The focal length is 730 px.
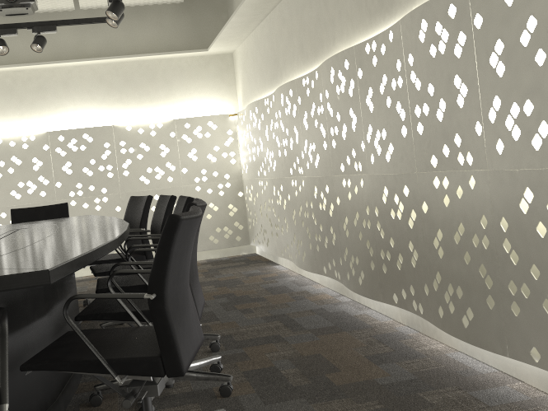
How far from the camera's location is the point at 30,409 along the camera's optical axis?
97.2 inches

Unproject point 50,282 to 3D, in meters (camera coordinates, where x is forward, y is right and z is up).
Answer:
(1.87, -0.57, -0.20)

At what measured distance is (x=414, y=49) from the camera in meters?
2.95

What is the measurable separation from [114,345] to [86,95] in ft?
17.1

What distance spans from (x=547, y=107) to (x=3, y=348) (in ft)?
5.43

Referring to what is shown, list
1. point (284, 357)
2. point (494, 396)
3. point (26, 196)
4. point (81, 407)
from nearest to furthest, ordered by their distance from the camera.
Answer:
point (494, 396) → point (81, 407) → point (284, 357) → point (26, 196)

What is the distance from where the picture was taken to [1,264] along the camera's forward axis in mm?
2136

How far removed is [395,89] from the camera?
3.23 meters

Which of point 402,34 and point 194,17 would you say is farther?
point 194,17

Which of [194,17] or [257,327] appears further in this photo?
[194,17]

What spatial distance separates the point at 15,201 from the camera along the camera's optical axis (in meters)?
6.70

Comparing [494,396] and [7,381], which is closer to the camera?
[7,381]

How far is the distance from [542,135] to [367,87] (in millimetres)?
1480

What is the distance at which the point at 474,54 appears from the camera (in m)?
2.52

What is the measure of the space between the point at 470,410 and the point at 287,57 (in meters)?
3.35

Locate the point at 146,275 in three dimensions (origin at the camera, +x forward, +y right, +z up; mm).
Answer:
(3607, -631, -345)

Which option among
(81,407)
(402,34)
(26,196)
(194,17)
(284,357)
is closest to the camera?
(81,407)

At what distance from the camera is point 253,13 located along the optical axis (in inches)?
217

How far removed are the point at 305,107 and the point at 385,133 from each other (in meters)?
1.18

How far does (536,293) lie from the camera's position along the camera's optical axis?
2.35m

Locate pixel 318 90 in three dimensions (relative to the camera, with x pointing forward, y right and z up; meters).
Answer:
(4.37, 0.27, 0.69)

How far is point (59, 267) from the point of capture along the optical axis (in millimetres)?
1957

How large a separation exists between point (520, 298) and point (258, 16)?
12.3 feet
